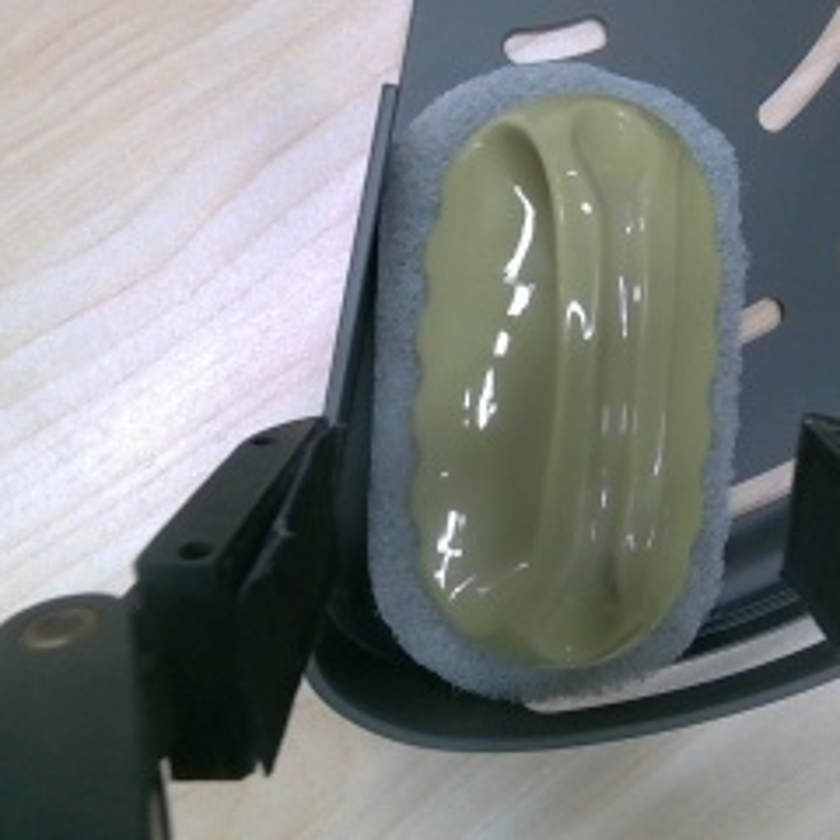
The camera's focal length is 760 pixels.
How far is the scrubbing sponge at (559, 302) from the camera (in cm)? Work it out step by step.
Actual size ≈ 13.6 cm
Opposite edges: (543, 696), (569, 63)
Apparent size = sqrt((569 - 543)^2 + (696 - 63)^2) = 634 px
Distance = focal length * actual size / apparent size = 760 * 13.6 / 634 = 16.3 cm
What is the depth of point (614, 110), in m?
0.143
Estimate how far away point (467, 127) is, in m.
0.155
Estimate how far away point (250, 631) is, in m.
0.072
